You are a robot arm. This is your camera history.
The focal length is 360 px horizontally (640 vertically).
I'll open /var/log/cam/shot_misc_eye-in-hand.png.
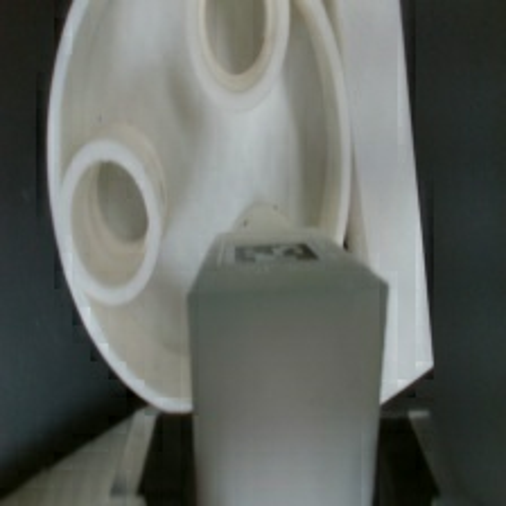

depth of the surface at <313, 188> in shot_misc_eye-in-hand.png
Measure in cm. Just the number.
14.7
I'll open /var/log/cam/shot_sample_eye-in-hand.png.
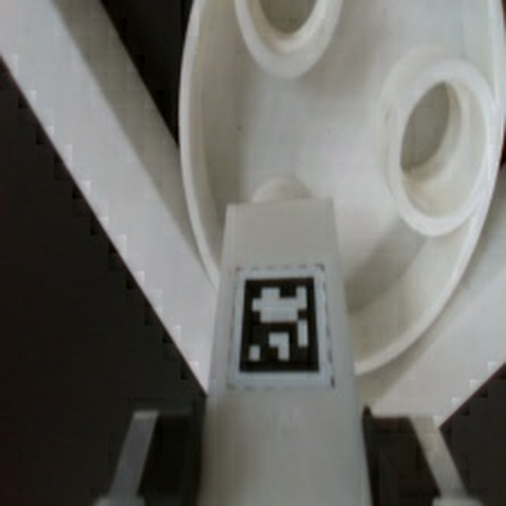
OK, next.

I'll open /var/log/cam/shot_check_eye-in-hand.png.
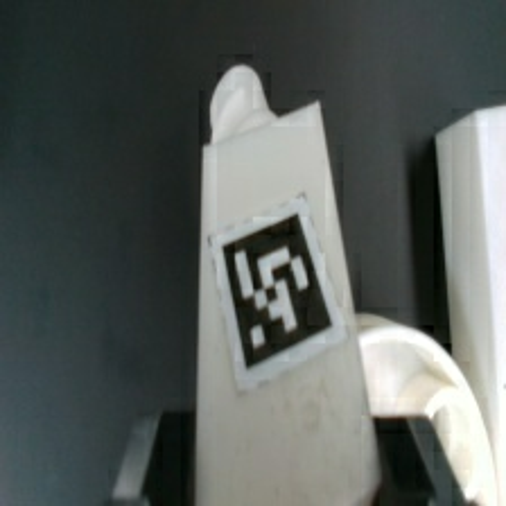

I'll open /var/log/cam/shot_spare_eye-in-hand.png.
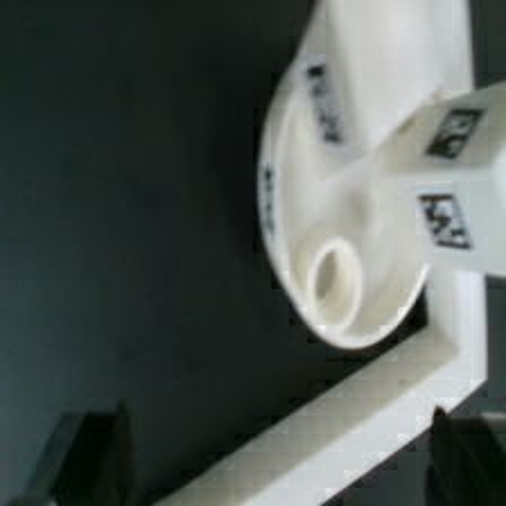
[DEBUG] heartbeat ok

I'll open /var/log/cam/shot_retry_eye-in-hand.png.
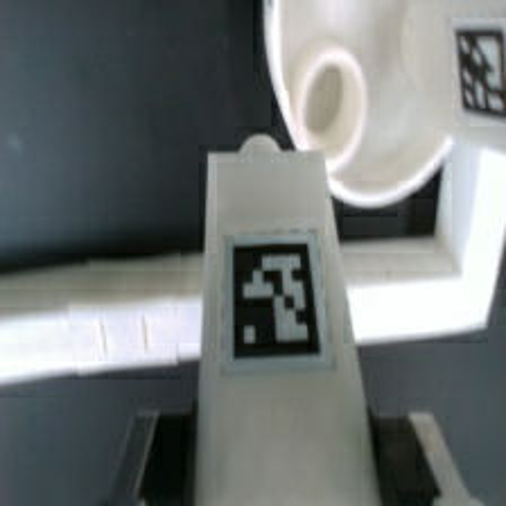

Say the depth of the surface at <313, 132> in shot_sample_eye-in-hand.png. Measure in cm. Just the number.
13.8
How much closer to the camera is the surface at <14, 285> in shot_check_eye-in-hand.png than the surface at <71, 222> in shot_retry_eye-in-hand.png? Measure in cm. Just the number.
3.0
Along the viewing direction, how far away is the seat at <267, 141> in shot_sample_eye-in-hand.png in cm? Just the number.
13.9
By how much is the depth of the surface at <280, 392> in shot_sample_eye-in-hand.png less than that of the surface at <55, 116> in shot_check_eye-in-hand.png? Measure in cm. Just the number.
9.2
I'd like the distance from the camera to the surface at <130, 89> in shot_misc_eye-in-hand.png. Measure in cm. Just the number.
13.4
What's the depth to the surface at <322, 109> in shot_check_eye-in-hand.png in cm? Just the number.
18.4
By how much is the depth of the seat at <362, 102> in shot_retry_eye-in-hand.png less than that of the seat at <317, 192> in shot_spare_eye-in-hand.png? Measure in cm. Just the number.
5.3
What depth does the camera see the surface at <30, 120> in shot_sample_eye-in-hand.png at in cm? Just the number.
14.9
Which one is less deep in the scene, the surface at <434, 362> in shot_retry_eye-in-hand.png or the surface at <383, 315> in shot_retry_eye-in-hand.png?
surface at <383, 315> in shot_retry_eye-in-hand.png
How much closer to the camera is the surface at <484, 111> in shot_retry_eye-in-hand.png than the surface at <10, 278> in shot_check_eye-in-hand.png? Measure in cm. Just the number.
3.0
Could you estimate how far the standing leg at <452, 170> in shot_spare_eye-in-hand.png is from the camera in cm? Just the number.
15.7
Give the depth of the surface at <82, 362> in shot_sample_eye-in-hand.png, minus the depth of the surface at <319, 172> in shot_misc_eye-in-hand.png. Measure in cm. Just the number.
3.1
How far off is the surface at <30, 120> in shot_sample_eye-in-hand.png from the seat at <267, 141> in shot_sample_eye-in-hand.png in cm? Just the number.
9.9
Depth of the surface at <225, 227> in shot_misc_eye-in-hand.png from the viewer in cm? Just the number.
14.8
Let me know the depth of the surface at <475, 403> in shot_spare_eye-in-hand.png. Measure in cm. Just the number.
27.3
